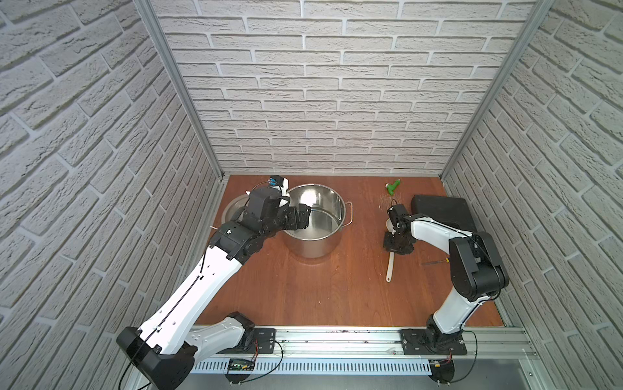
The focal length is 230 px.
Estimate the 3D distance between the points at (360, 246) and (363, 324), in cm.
29.4
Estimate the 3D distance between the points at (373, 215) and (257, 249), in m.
0.68
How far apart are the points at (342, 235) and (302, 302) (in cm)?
31.3
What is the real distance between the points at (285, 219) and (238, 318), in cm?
32.6
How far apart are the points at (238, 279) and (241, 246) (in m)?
0.50
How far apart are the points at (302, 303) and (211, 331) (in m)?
0.35
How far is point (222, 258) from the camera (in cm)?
44.6
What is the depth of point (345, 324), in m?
0.79
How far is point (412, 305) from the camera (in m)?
0.83
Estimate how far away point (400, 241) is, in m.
0.81
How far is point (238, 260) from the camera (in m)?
0.46
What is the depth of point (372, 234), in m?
1.01
